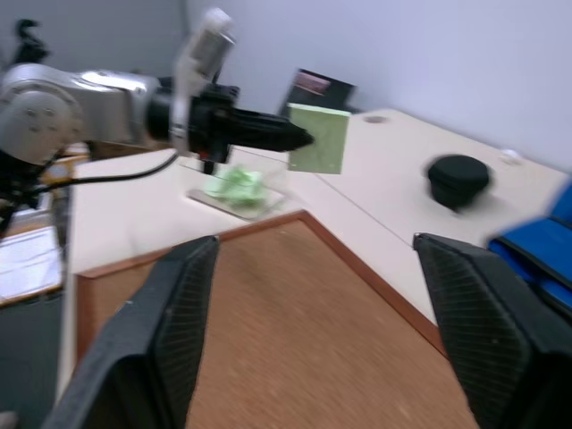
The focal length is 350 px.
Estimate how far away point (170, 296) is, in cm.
6.8
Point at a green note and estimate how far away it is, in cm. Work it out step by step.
Pixel: (326, 124)
Opposite edges: (311, 172), (319, 107)
Apparent span = sqrt((319 - 311)^2 + (172 - 107)^2) = 65 px
Actual span: about 6.4 cm
Distance from the camera = focal length * actual span / apparent span = 350 * 6.4 / 65 = 34.5 cm
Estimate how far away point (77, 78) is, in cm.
28.3
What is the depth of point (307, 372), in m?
0.305
